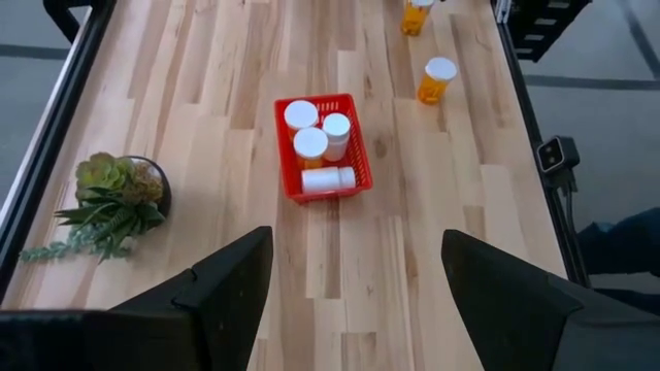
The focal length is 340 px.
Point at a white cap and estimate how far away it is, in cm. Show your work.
Pixel: (301, 112)
Edges: (284, 118), (316, 110)
Apparent size = sqrt((316 - 284)**2 + (118 - 110)**2) = 33 px
Physical size ~ 4.5 cm
Depth = focal length * physical size / apparent size = 340 * 4.5 / 33 = 46.4 cm
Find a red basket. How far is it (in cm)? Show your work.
Pixel: (335, 103)
Edges: (279, 152), (362, 140)
Apparent size = sqrt((362 - 279)**2 + (152 - 140)**2) = 84 px
Physical size ~ 11.4 cm
Depth = focal length * physical size / apparent size = 340 * 11.4 / 84 = 46.1 cm
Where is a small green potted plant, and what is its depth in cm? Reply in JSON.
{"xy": [122, 186], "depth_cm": 37.0}
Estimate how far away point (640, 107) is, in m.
1.733
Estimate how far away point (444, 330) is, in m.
0.421
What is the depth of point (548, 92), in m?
1.721
